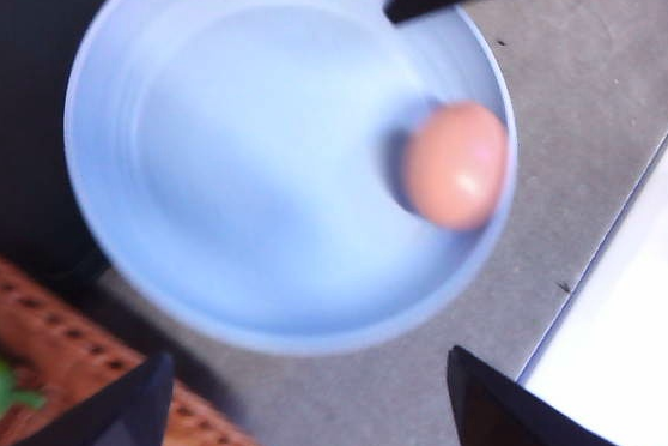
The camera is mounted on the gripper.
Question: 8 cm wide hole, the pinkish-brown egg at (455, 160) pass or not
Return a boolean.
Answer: true

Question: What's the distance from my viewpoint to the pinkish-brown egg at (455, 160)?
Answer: 23.2 cm

